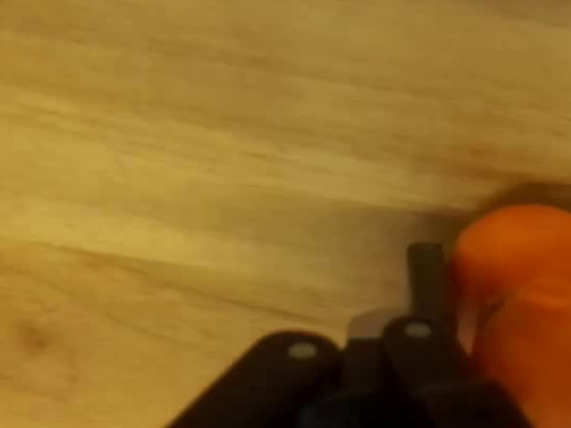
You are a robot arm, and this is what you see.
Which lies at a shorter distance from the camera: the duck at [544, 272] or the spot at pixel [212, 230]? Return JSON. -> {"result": "duck at [544, 272]"}
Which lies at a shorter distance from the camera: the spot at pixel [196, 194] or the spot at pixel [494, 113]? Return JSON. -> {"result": "spot at pixel [494, 113]"}
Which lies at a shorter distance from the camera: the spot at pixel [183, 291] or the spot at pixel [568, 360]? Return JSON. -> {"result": "spot at pixel [568, 360]"}
